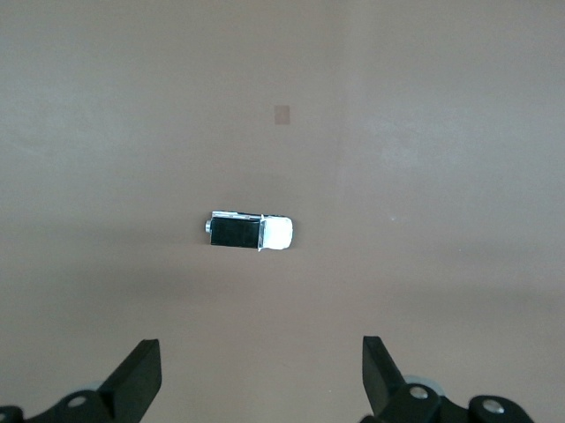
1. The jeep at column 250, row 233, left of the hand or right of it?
left
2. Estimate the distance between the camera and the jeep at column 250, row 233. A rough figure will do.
roughly 51 centimetres
